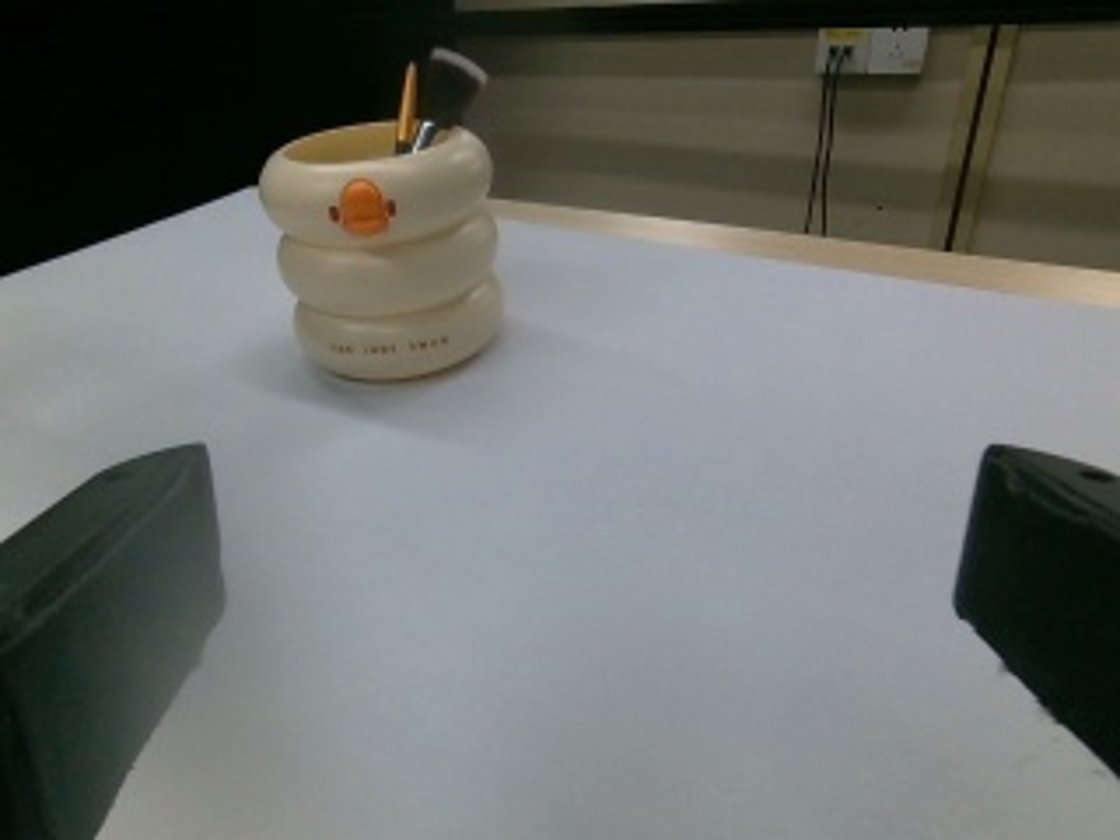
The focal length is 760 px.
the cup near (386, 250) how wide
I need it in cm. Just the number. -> 9.5
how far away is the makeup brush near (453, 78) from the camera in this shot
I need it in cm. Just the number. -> 33.7
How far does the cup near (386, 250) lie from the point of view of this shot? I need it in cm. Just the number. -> 31.1
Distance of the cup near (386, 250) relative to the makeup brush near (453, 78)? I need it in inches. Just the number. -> 3.5
